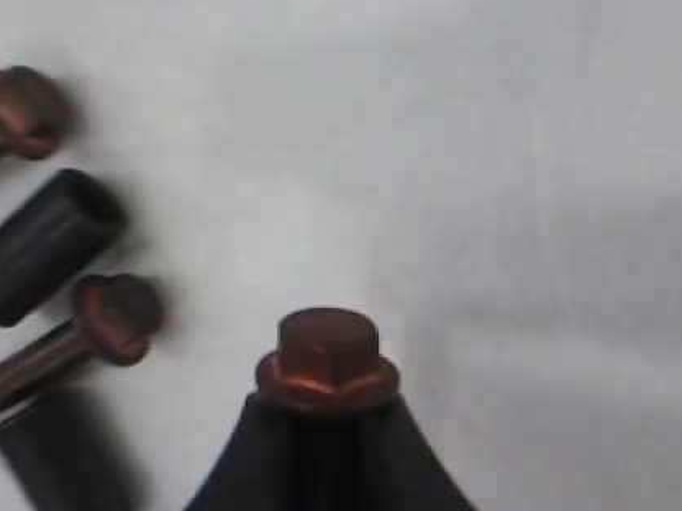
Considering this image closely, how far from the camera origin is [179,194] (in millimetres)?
168

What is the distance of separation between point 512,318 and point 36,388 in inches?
3.99

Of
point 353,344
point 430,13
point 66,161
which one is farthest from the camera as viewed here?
point 66,161

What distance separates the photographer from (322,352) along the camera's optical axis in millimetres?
100

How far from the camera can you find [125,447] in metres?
0.185

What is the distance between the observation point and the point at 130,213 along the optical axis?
0.172 meters

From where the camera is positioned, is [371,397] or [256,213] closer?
[371,397]

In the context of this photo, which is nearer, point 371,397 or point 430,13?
point 371,397

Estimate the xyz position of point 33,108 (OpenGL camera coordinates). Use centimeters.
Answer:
(-6.0, 2.9, -15.6)

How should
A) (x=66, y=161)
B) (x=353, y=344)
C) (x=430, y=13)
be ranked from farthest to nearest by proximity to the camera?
(x=66, y=161), (x=430, y=13), (x=353, y=344)

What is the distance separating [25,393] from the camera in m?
0.176

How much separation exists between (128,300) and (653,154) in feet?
0.345

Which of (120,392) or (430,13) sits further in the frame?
(120,392)

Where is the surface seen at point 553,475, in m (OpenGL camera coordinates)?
(0.043, -0.044, -0.168)

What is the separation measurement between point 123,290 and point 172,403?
3.0 centimetres

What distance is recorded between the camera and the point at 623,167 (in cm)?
15.1

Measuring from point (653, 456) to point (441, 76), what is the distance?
3.34 inches

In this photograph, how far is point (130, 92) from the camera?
16.5cm

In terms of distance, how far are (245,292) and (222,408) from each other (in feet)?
0.089

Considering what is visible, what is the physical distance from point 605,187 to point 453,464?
64 mm

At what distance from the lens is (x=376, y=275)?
16.5 centimetres

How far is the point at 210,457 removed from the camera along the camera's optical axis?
181 millimetres

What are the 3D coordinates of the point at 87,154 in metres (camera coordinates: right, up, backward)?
(-0.054, 0.021, -0.170)
